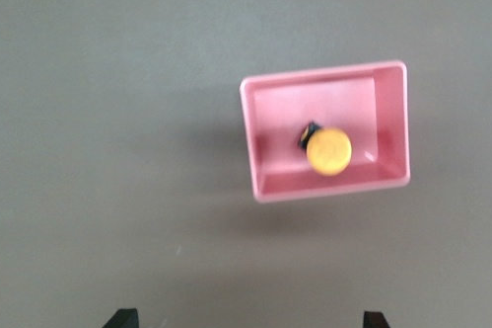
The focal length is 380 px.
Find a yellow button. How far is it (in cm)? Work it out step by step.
Position in the image: (328, 150)
Endpoints: (329, 128), (329, 175)
Size in pixels = 175 - 128 = 47 px
Actual size ~ 4.0 cm
Distance = focal length * actual size / size in pixels = 380 * 4.0 / 47 = 32.3 cm
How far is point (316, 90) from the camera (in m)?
0.395
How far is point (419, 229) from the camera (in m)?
0.439
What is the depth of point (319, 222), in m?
0.431
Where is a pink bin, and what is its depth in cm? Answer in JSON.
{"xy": [357, 99], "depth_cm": 39.9}
